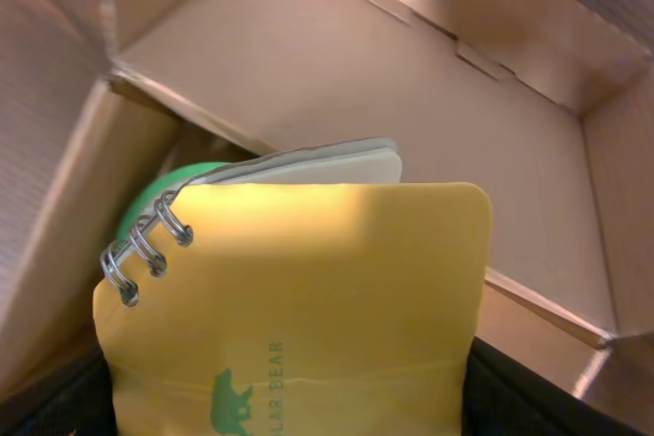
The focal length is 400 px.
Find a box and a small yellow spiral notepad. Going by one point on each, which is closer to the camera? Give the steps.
Box: at (516, 96), depth ≈ 20.8 cm
Small yellow spiral notepad: at (293, 339), depth ≈ 8.6 cm
Comparison: 8.6 < 20.8
Closer to the camera: small yellow spiral notepad
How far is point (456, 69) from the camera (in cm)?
19.9
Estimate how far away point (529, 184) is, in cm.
17.0
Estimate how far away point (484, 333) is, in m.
0.194
